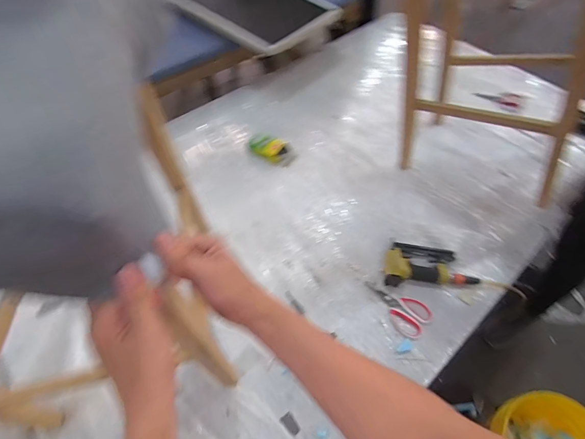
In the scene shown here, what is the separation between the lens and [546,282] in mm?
1486

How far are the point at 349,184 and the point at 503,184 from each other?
20.28 inches

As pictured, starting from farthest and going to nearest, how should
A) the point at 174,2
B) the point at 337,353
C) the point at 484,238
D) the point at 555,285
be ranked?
the point at 555,285 → the point at 174,2 → the point at 484,238 → the point at 337,353

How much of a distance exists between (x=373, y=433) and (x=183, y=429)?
0.57 meters

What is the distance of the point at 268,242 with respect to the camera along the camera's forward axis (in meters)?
1.04

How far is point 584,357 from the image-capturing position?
1344 mm

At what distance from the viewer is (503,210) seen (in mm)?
1074

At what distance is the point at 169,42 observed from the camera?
4.108 ft

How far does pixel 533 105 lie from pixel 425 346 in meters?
1.08

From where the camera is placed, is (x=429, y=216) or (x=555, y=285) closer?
(x=429, y=216)

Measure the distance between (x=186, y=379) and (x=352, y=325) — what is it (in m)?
0.40

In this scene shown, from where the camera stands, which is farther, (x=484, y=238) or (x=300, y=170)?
(x=300, y=170)

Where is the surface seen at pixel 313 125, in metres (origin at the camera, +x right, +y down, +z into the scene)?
(0.080, -0.345, 1.298)

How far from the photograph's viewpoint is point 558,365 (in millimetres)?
1344

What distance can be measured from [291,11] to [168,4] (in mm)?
606

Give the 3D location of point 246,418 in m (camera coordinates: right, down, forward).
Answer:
(-0.095, 0.426, 0.769)

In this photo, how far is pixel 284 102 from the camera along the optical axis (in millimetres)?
1423

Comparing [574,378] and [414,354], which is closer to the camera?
[414,354]

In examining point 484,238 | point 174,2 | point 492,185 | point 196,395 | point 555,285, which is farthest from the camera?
point 555,285

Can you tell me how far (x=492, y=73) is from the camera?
4.234 ft

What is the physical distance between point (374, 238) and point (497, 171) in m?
0.49

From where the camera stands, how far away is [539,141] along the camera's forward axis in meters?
1.11

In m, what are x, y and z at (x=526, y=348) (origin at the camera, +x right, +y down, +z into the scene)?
(0.976, 0.535, 1.389)
